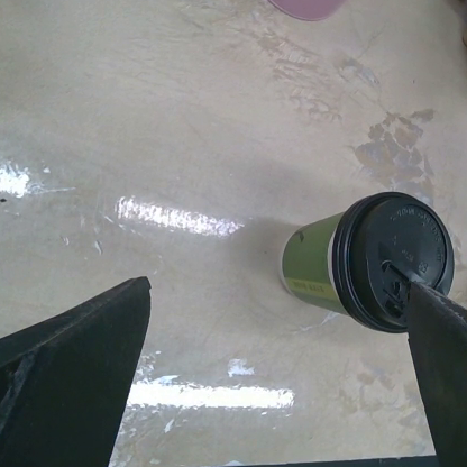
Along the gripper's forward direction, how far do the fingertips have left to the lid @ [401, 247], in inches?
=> 3.3 in
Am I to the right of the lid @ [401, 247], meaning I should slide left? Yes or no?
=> No
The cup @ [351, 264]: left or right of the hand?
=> Right
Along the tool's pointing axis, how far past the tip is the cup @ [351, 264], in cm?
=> 6.7 cm
